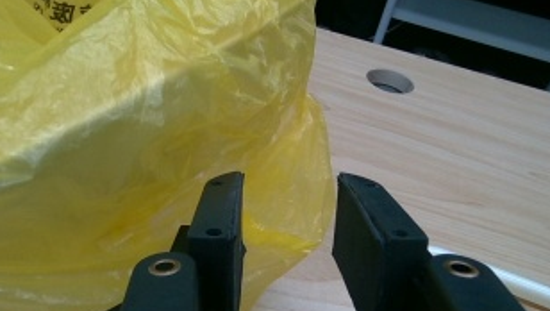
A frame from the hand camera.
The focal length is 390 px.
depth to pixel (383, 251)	0.072 metres
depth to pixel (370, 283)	0.078 metres
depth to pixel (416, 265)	0.073 metres
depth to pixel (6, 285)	0.097 metres
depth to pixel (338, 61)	0.434 metres
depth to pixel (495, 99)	0.419 metres
